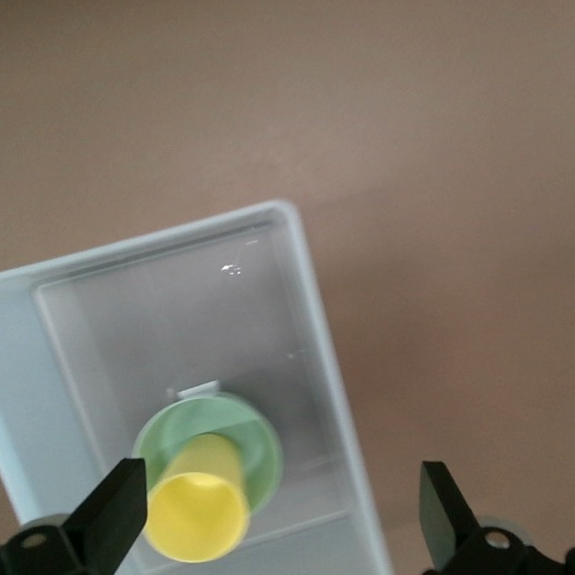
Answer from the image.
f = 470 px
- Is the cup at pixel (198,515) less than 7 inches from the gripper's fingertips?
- No
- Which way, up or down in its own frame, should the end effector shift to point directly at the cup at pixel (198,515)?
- Down
